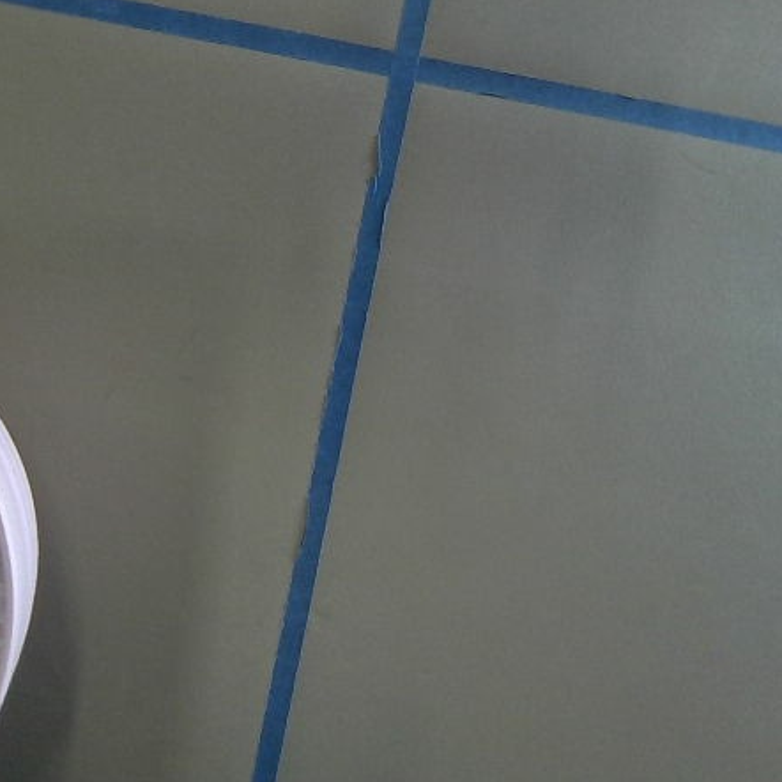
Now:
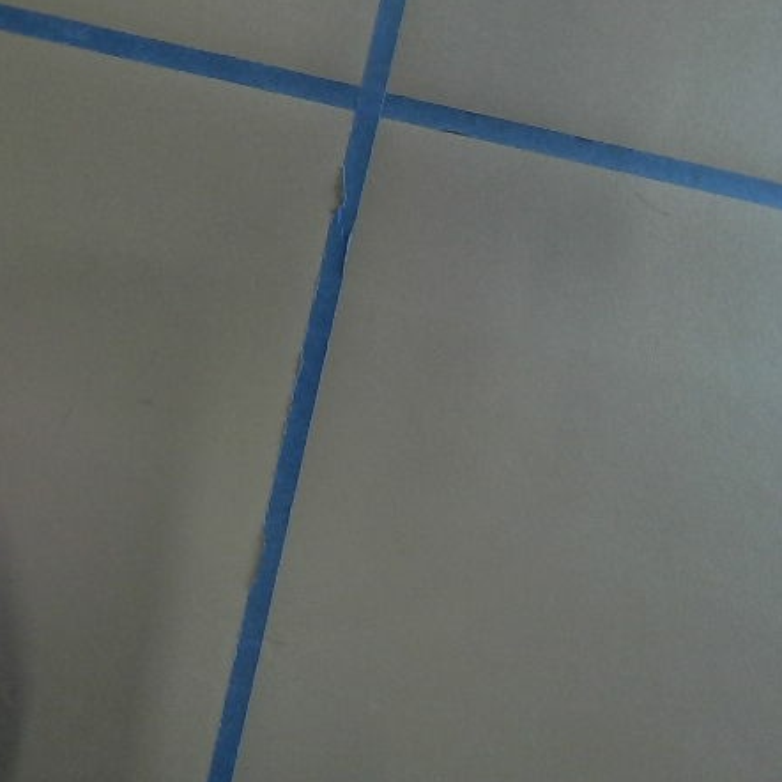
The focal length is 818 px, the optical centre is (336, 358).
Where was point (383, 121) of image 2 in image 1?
[417, 86]
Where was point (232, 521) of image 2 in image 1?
[275, 494]
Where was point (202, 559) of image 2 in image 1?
[247, 533]
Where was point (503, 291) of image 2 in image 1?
[544, 256]
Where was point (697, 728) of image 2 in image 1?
[749, 694]
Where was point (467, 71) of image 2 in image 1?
[504, 31]
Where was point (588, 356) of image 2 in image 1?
[633, 321]
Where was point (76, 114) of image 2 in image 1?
[108, 90]
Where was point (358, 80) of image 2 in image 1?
[391, 45]
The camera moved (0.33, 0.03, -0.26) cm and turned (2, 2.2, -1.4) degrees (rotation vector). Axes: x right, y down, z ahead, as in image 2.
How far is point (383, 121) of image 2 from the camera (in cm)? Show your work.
Same point in image 1: (417, 86)
Lens distortion: small
Without the rotation = (417, 86) rotated by (-2, -2.2, 1.4) degrees = (391, 120)
Disparity in x = 391 − 383 = 8 px, too small to triangulate
Estimated depth ≈ 33.4 cm
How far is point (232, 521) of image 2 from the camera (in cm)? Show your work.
Same point in image 1: (275, 494)
Lens distortion: small
Without the rotation = (275, 494) rotated by (-2, -2.2, 1.4) degrees = (239, 522)
Disparity in x = 239 − 232 = 7 px, too small to triangulate
Estimated depth ≈ 33.9 cm
